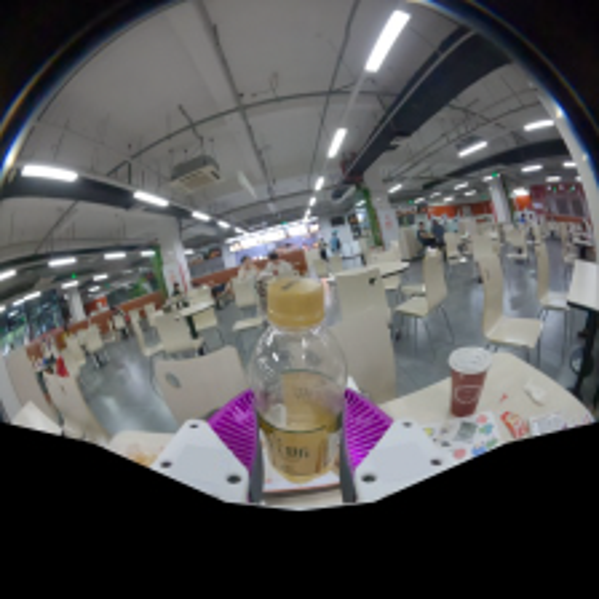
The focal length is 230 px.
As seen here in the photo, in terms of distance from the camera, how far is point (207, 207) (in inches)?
260.92

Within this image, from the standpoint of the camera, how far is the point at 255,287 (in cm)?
409.4

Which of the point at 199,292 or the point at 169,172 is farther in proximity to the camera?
the point at 199,292

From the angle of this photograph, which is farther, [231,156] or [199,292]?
[199,292]

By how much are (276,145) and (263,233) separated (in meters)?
3.234

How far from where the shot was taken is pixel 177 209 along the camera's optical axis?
4.917 m

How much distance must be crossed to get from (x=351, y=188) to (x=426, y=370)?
6719 mm

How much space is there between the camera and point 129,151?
2491mm

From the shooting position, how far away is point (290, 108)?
2.960 metres

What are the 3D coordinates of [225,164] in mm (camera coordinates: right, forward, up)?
(-1722, 4528, 3071)

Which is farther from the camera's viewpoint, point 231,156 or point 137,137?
point 231,156

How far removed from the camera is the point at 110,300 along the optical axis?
232.83 inches

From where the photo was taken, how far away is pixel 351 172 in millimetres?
5786

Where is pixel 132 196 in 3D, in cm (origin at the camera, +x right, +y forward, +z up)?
(-309.4, 311.2, 186.7)

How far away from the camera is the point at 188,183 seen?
12.192ft

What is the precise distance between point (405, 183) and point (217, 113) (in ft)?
20.507

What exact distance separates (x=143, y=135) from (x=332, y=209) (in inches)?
240.89
